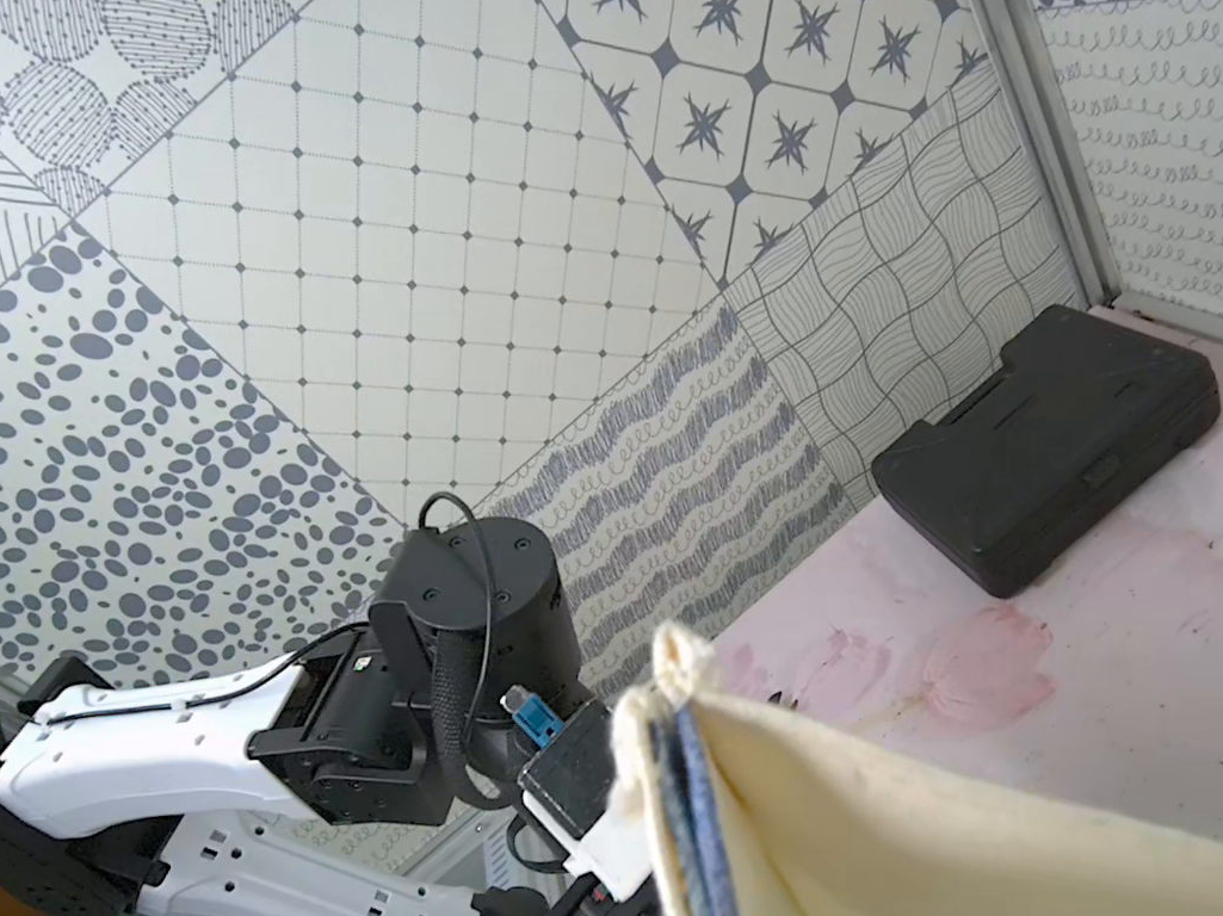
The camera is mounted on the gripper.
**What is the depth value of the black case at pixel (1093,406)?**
0.642 m

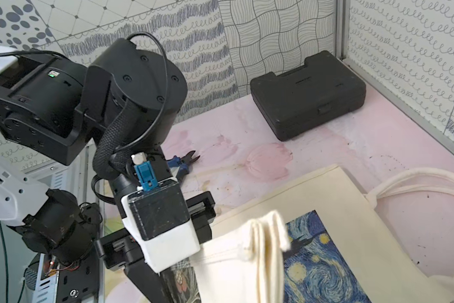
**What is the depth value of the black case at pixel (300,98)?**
0.657 m

